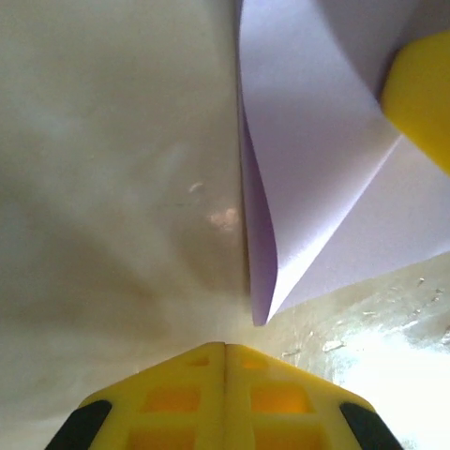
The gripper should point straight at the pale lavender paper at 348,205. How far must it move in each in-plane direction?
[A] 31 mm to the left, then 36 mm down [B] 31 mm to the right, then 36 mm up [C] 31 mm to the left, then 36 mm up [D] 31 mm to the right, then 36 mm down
[B]
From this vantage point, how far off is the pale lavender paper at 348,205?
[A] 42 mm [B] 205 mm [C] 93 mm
[C]
